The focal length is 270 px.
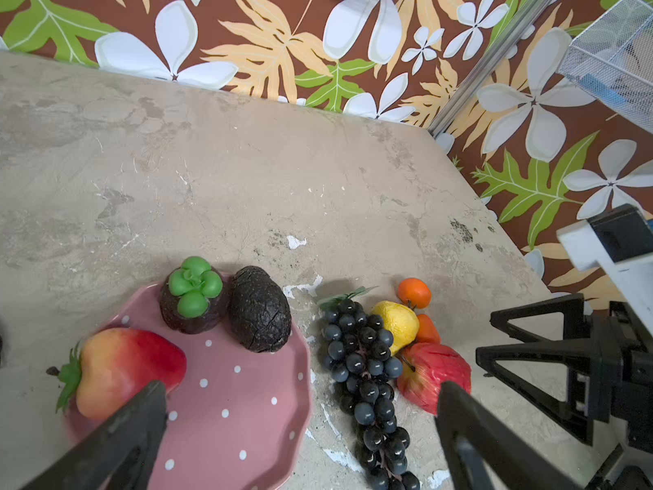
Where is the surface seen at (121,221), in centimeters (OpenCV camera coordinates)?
(-23.0, -2.5, 28.7)

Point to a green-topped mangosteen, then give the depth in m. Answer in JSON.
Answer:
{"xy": [193, 302], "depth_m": 0.214}

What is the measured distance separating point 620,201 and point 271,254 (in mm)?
676

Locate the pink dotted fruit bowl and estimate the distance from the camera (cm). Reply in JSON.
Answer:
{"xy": [233, 407], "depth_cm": 23.9}

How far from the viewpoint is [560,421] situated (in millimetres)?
217

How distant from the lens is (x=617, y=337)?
8.39 inches

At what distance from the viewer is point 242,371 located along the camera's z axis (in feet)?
0.844

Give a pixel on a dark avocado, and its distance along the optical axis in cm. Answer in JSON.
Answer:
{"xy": [259, 314], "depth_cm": 23.8}

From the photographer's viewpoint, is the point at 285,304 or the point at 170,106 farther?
the point at 170,106

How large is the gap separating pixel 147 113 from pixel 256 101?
0.684 feet

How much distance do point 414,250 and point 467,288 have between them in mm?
109

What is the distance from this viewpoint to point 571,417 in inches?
8.41

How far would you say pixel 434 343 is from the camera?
0.329 metres

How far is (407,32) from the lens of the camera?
601mm

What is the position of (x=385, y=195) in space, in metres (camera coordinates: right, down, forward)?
(0.113, -0.090, 0.546)

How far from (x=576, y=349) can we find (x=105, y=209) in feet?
1.435

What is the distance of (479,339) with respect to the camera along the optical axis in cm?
44.4

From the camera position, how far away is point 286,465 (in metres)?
0.226

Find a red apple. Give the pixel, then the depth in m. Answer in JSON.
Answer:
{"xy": [128, 368], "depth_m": 0.178}

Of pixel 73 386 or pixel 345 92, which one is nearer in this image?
pixel 73 386

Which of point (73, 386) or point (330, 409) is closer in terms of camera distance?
point (73, 386)
